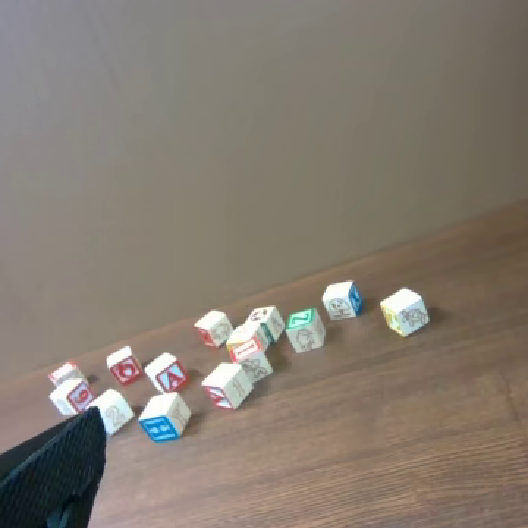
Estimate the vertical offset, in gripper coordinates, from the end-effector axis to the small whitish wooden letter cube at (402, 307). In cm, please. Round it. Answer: 15 down
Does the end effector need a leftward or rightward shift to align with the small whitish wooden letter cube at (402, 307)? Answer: right
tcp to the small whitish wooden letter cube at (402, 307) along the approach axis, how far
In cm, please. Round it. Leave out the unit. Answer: 32
